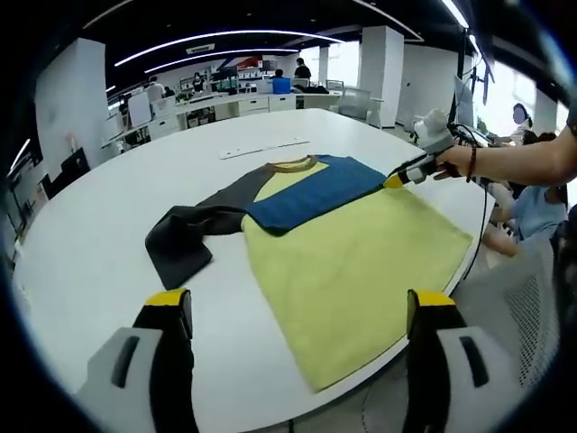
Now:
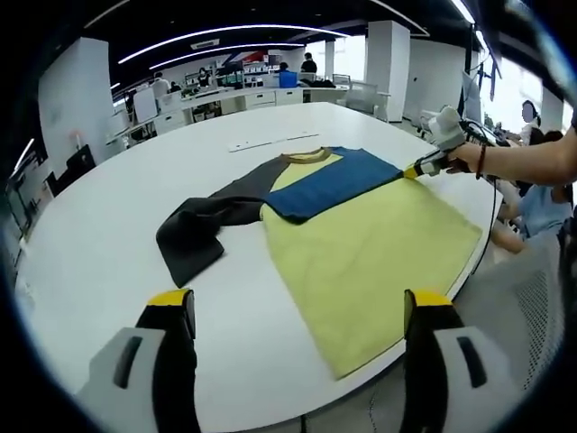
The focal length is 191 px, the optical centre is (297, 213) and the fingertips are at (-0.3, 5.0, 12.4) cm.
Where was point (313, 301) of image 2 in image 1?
[295, 312]
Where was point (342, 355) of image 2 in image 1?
[321, 369]
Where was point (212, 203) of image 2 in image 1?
[197, 212]
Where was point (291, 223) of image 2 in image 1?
[271, 234]
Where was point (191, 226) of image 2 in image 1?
[180, 231]
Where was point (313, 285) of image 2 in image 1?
[295, 296]
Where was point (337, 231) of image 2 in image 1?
[319, 242]
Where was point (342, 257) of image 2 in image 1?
[323, 268]
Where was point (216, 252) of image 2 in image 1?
[204, 258]
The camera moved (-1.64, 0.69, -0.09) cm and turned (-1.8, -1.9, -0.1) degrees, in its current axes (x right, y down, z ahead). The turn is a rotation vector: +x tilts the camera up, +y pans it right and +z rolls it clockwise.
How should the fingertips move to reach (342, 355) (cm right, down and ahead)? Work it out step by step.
In image 1: (321, 369)
Lens distortion: too large to triangulate
Depth ≈ 14.8 cm
Right of the camera ≈ 4.5 cm
Down from the camera ≈ 14.3 cm
From the fingertips = (right, down, depth) - fingertips = (4.5, 14.3, 14.8) - (-0.3, 5.0, 12.4) = (4.8, 9.3, 2.4) cm
If I closed now, would that point be between the fingertips? no
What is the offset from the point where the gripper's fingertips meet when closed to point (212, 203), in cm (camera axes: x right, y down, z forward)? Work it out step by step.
In image 1: (197, 212)
Lens distortion: small
With the camera's turn undone = (197, 212) rotated by (1.8, 1.9, 0.1) degrees = (205, 206)
Disparity in x = 205 - 212 = -7 px, too small to triangulate
Depth ≈ 29.8 cm
Right of the camera ≈ -14.2 cm
Down from the camera ≈ -1.6 cm
From the fingertips = (right, down, depth) - fingertips = (-14.2, -1.6, 29.8) - (-0.3, 5.0, 12.4) = (-13.9, -6.6, 17.4) cm
If I closed now, would that point be between the fingertips? no
